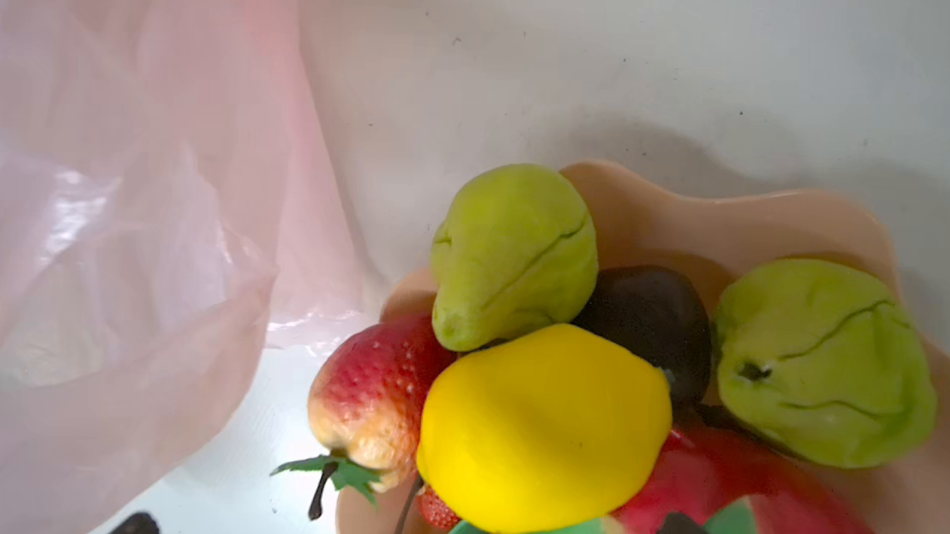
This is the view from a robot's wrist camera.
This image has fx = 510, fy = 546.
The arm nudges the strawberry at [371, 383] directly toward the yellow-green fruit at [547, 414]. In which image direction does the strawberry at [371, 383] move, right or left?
right

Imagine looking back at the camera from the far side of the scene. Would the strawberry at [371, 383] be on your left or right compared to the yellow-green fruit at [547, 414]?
right

